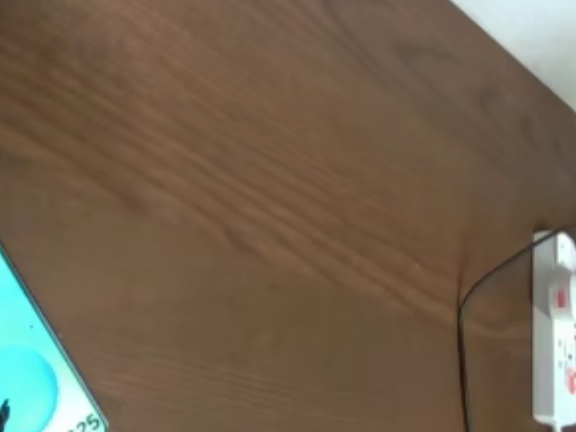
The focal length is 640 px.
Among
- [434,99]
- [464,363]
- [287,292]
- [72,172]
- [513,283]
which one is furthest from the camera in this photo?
[513,283]

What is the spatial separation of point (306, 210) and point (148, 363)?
0.561 ft

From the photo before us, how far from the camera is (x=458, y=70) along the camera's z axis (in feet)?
2.206

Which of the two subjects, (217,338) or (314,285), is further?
(314,285)

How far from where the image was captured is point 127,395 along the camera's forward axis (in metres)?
0.371

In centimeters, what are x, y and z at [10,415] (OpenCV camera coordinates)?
(-13.8, 9.9, 32.1)

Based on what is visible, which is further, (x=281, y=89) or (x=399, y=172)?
(x=399, y=172)

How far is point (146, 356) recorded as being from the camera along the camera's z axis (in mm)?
383

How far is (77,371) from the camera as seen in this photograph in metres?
0.351

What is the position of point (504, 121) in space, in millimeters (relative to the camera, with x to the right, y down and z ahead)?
(245, -107, 720)

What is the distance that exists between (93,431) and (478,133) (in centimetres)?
49.4

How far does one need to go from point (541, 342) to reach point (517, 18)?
35.3cm

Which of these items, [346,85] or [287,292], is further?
[346,85]

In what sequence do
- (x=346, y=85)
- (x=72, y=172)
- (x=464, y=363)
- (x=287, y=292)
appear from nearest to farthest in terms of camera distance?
(x=72, y=172)
(x=287, y=292)
(x=346, y=85)
(x=464, y=363)

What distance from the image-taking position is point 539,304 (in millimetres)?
685

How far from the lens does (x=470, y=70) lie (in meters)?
0.688

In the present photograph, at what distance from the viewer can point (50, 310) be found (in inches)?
13.74

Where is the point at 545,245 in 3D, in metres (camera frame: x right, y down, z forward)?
(0.283, 0.032, 0.701)

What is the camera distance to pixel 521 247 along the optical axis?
2.297ft

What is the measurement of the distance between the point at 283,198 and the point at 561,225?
0.447 metres

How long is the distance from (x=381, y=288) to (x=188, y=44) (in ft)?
0.815

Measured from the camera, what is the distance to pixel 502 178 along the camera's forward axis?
2.281ft

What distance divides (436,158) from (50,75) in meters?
0.375
